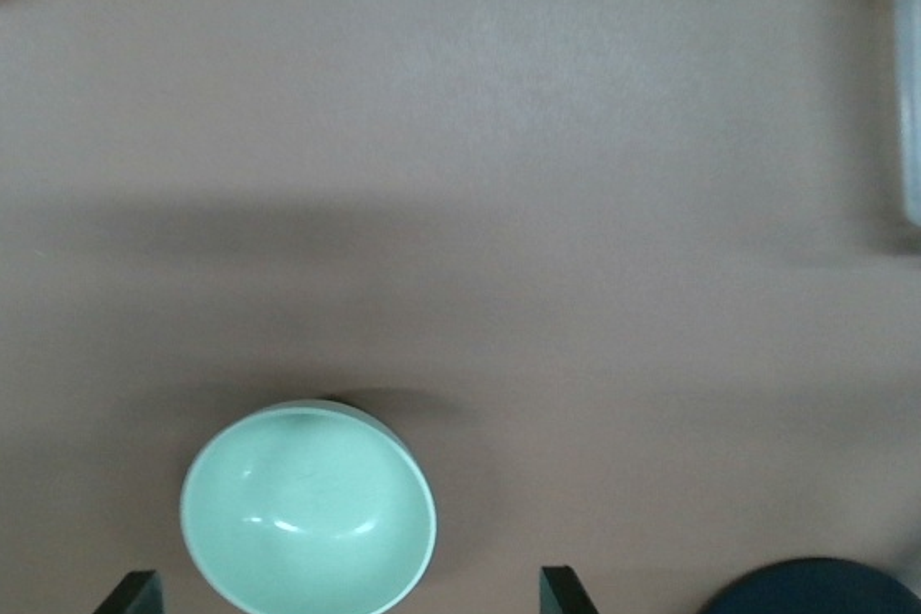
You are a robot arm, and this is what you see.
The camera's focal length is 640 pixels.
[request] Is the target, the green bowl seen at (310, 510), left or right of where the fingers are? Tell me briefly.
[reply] The answer is left.
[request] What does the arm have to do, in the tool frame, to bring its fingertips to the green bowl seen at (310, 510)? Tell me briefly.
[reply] Move 1.5 inches left, 2.6 inches down and 8.5 inches forward.
